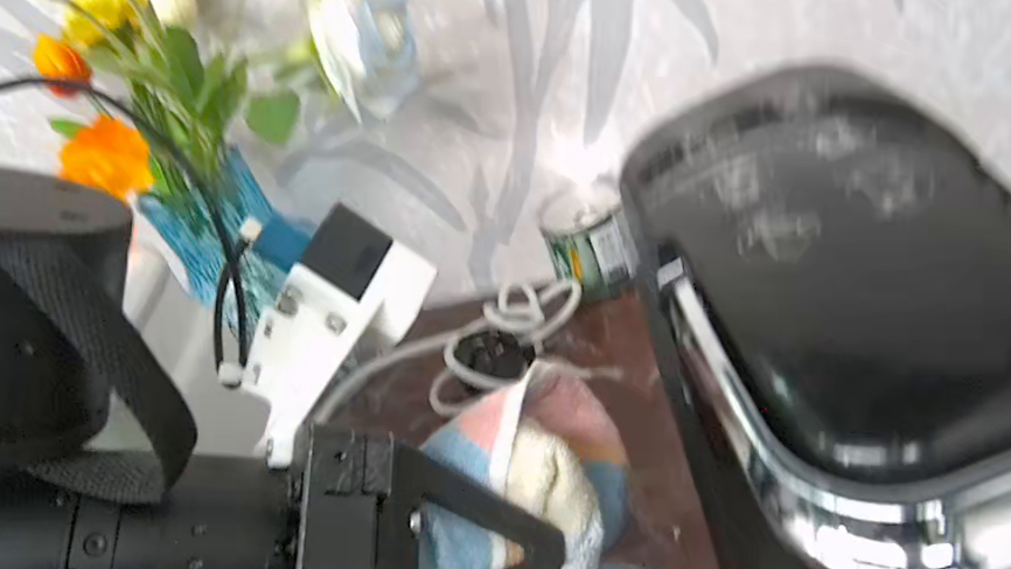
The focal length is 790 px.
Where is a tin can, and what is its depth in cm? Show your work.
Position in the image: (584, 229)
Endpoints: (570, 187), (606, 297)
Span in pixels = √((606 - 570)² + (297 - 187)²) = 116 px
Actual span ≈ 8.8 cm
Distance = focal length · actual span / span in pixels = 790 · 8.8 / 116 = 59.9 cm
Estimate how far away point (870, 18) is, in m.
0.545
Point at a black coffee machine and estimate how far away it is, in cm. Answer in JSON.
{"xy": [941, 404], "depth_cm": 17.1}
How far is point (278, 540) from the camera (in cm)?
23.7
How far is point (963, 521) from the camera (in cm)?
15.8
